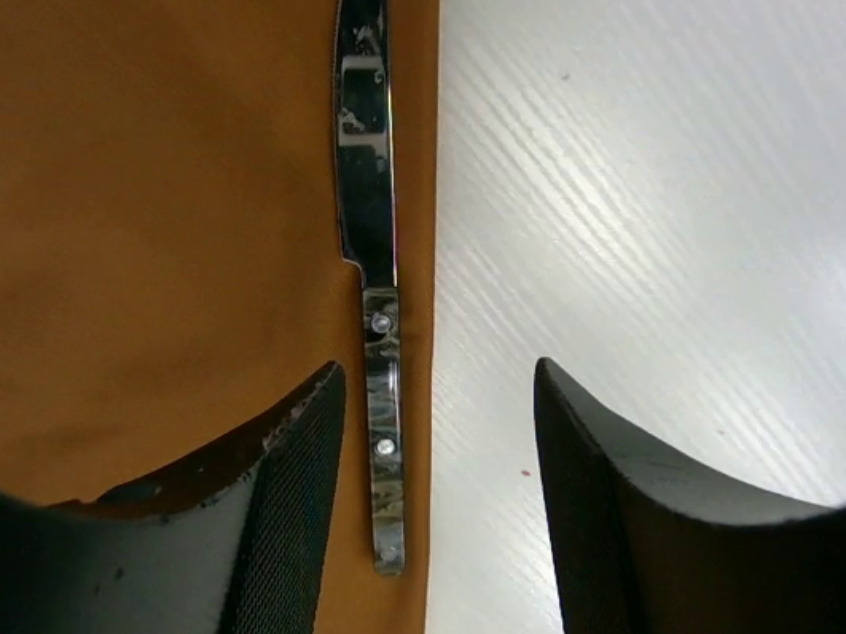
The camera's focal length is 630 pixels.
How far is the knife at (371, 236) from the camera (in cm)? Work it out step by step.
Actual size ≈ 1.7 cm
Opposite edges: (341, 238), (395, 236)
Size in the image = √((395 − 341)² + (238 − 236)²) = 54 px
Depth = focal length × actual size / size in the image = 630 × 1.7 / 54 = 19.8 cm
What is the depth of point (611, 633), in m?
0.074
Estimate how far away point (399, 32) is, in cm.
18.7
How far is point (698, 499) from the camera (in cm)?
6.6
